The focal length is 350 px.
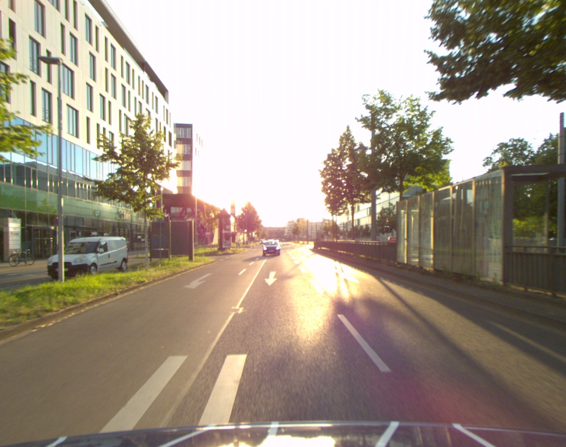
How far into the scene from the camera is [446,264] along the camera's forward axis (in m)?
10.7

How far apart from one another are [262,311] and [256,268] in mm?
11579

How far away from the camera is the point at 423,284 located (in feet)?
35.5

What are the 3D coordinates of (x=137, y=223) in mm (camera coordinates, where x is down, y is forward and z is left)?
(57, 47671, 19743)

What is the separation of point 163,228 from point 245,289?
11.6 m

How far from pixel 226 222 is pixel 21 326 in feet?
113

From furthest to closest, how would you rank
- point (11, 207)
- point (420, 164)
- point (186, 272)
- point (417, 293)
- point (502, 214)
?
point (11, 207)
point (186, 272)
point (420, 164)
point (417, 293)
point (502, 214)

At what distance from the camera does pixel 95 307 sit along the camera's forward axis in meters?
8.90

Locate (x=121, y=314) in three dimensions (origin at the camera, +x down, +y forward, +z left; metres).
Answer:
(2.18, 8.20, 3.84)

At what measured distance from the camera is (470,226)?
9.60 metres

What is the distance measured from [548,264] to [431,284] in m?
4.29

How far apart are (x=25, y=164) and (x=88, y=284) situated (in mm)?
5263

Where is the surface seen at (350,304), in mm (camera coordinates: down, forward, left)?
(2020, 8640, -1640)

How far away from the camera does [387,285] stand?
11.7 metres

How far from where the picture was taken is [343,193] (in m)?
25.9

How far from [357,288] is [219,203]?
35539 millimetres

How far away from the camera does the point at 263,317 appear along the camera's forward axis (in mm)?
7425

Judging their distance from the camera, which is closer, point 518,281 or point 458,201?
point 518,281

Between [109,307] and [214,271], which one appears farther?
[214,271]

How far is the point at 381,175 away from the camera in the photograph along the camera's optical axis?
16959 millimetres

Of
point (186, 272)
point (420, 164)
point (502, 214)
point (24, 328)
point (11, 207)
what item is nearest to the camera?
point (24, 328)

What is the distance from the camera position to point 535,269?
23.0 feet

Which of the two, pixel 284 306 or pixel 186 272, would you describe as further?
pixel 186 272
